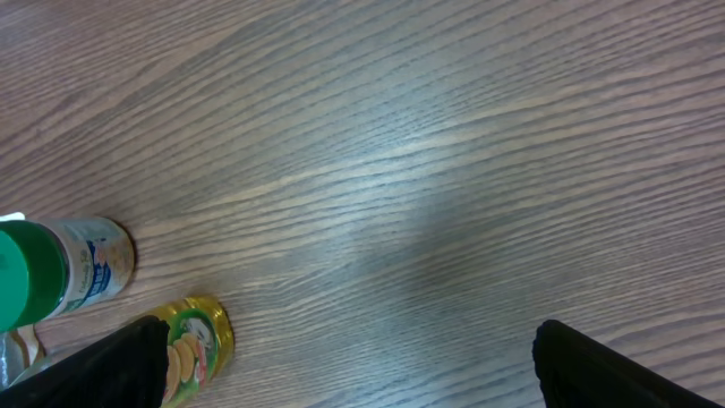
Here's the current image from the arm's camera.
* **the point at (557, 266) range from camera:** 246 millimetres
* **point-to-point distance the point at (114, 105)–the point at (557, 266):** 353 millimetres
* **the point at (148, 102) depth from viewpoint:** 286 millimetres
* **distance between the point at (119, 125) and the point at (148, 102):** 31 millimetres
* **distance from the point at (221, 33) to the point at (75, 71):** 129 millimetres
